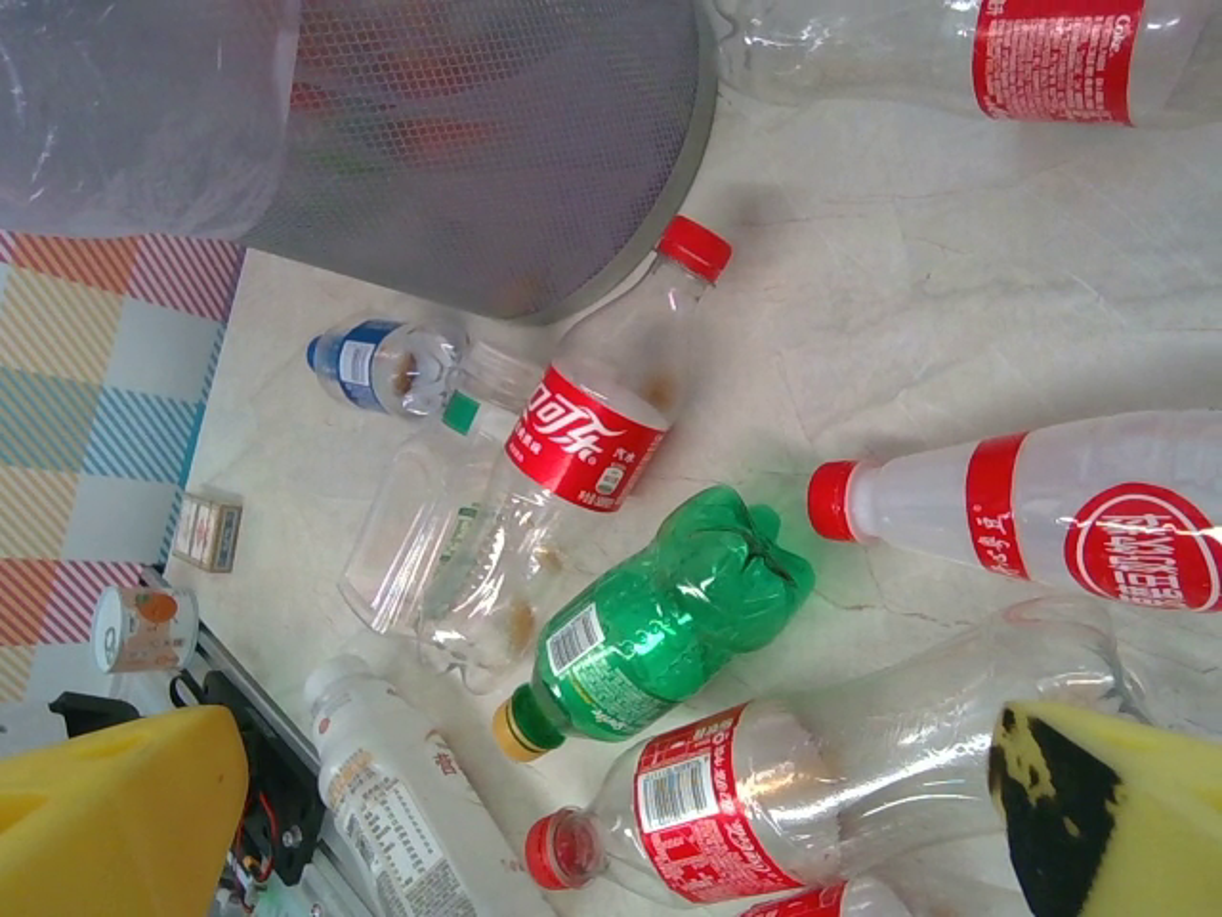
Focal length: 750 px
**How wide do my fingers need to spread to hold the green bottle at (x=659, y=621)? Measure in inches. Round it. Reply in plain English.**
Probably around 2 inches.

**For my depth test, please say which of the green bottle at (x=659, y=621) and the red-labelled bottle at (x=821, y=803) is the farther object. Reply in plain English.**
The green bottle, by depth.

